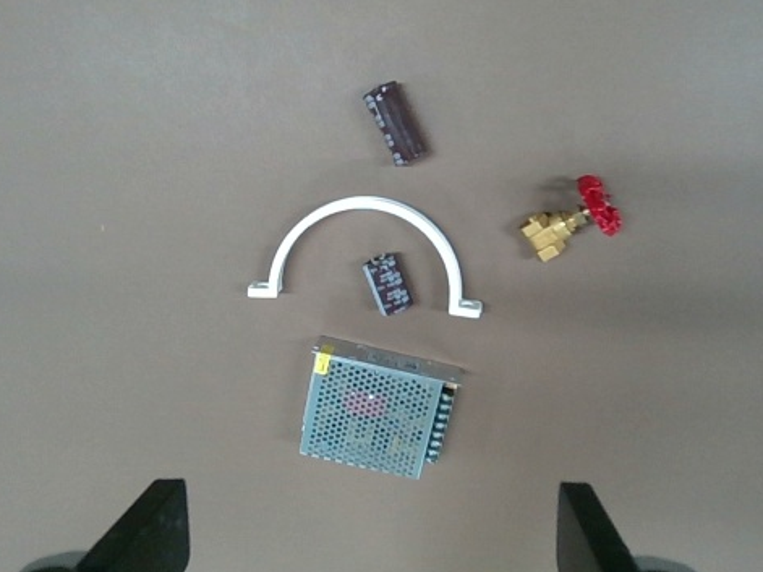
How far does the small dark electrolytic capacitor @ (386, 102) lie from the point of view of this shot? Reply in plain English. I'd say 48.9 cm.
Looking at the wrist camera feed, what's the up/down separation between the small dark electrolytic capacitor @ (386, 102) and the gripper's pointing line? Reply in plain English. It's 17.0 cm up.
